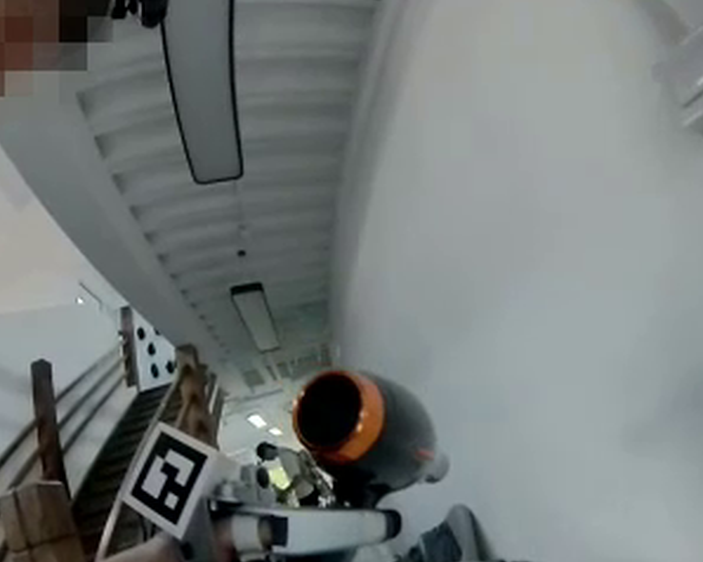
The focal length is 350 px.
What is the distance between the camera and the point at column 279, row 199? Report lengths in inches. Answer in JSON.
Answer: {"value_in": 89.9}
How far does the point at column 472, row 539 lie from the point of view of this shot? Report lengths in inches. Answer in JSON.
Answer: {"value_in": 37.0}
How far apart are the point at column 414, row 324 and the point at column 694, row 327 in real space, point to point? Report lengths in inches. Answer in JSON.
Answer: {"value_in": 39.0}
How distant is the point at column 472, row 539 from the point at column 279, row 199? Report lengths in inches. Answer in JSON.
Answer: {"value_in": 80.2}
Tell me which of the point at column 414, row 324 and the point at column 494, row 362 sits nearer to the lens. Answer in JSON.
Answer: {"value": "point at column 494, row 362"}
How far is the point at column 590, row 319 located from the point at column 494, row 362? Report lengths in inches. Answer in JSON.
Answer: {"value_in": 12.7}
